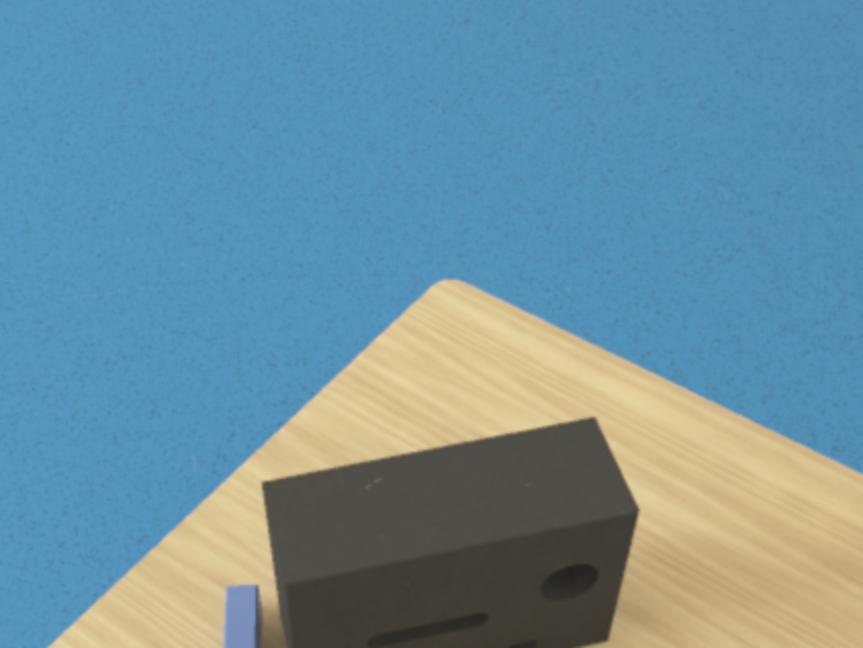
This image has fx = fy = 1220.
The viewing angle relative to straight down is 46°.
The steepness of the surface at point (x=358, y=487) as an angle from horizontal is 0°.
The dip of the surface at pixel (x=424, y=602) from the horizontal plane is 90°.
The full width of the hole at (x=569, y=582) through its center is 21 mm.
